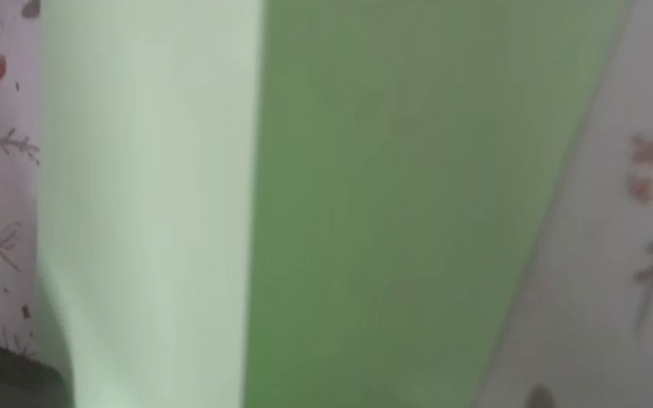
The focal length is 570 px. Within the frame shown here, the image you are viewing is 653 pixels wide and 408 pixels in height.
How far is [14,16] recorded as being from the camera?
0.415ft

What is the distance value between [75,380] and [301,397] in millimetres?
63

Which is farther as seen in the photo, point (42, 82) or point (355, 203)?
point (42, 82)

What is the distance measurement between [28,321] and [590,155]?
12.5 cm

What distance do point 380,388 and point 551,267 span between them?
27mm

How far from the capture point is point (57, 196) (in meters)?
0.121

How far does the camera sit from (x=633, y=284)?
0.074 m

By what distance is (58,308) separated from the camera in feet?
0.408

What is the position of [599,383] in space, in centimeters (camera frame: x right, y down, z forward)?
(3.0, 2.0, 7.6)

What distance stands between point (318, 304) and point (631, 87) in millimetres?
45

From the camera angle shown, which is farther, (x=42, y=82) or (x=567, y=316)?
(x=42, y=82)

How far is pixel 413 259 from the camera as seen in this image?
3.31 inches

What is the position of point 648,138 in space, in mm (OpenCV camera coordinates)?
(32, -6, 73)

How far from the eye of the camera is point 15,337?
0.451ft

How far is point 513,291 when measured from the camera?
3.12 inches

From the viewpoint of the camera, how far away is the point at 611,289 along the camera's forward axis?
0.075 metres

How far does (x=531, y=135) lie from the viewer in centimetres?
7.7

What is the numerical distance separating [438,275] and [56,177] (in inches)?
3.37

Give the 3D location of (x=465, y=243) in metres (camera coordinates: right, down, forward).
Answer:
(0.016, 0.005, 0.081)

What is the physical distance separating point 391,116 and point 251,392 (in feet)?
0.159
